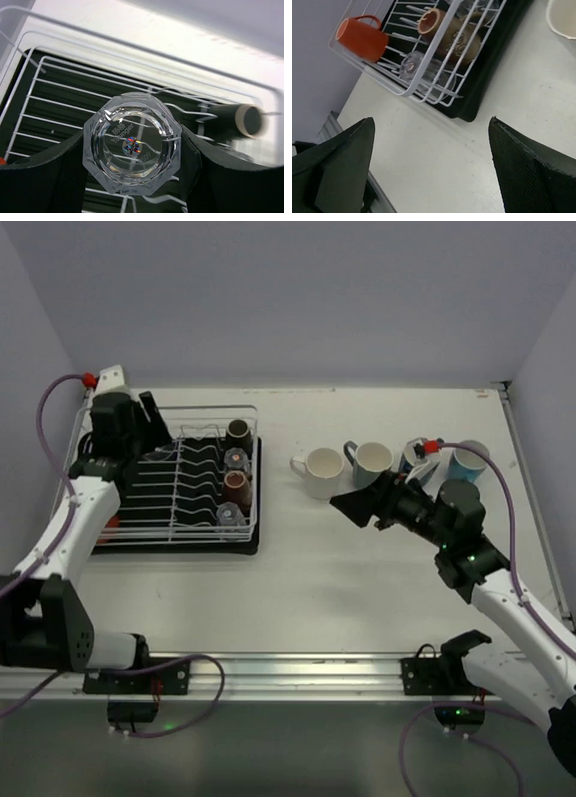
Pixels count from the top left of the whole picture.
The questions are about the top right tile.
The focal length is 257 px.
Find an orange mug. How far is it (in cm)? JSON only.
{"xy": [359, 38], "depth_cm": 57.8}
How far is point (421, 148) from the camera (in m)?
0.477
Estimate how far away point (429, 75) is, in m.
0.374
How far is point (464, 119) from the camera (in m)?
0.408
